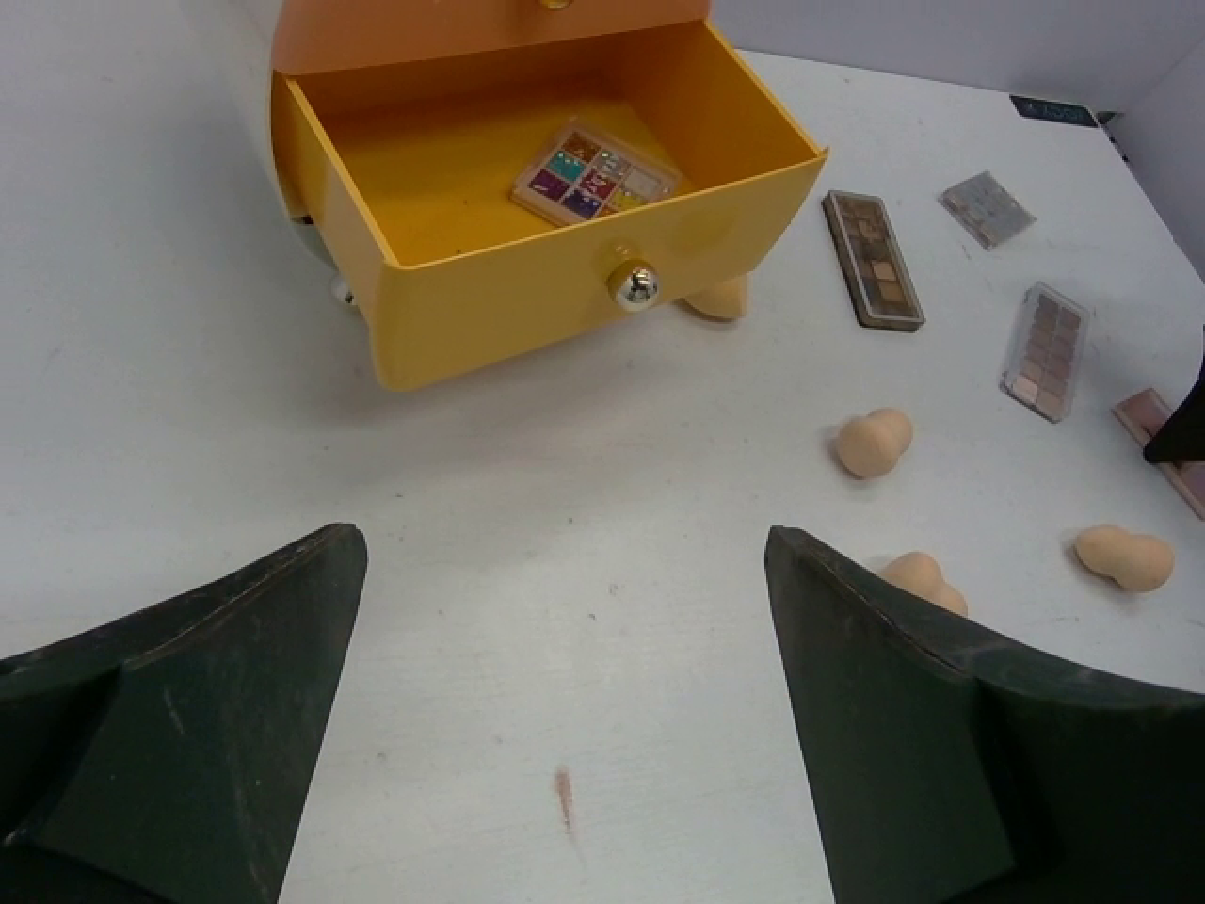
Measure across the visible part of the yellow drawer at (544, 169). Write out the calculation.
Real span ≈ 22.2 cm
Opposite edges: (324, 238), (772, 100)
Span in pixels = √((772 − 324)² + (238 − 100)²) = 469 px
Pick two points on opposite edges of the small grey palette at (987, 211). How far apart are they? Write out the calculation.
Real span ≈ 6.5 cm
Opposite edges: (960, 184), (1012, 236)
Span in pixels = √((1012 − 960)² + (236 − 184)²) = 74 px
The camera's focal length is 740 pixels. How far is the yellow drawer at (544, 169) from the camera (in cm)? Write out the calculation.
Distance from the camera = focal length × real span / span in pixels = 740 × 22.2 / 469 = 35.0 cm
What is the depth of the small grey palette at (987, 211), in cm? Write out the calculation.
Distance from the camera = focal length × real span / span in pixels = 740 × 6.5 / 74 = 65.0 cm
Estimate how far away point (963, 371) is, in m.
0.556
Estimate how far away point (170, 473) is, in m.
0.372
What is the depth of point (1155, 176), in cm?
80.4
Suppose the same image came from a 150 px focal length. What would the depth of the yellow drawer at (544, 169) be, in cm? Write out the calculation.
Distance from the camera = focal length × real span / span in pixels = 150 × 22.2 / 469 = 7.1 cm
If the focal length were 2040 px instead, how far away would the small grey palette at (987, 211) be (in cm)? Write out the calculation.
Distance from the camera = focal length × real span / span in pixels = 2040 × 6.5 / 74 = 179.2 cm
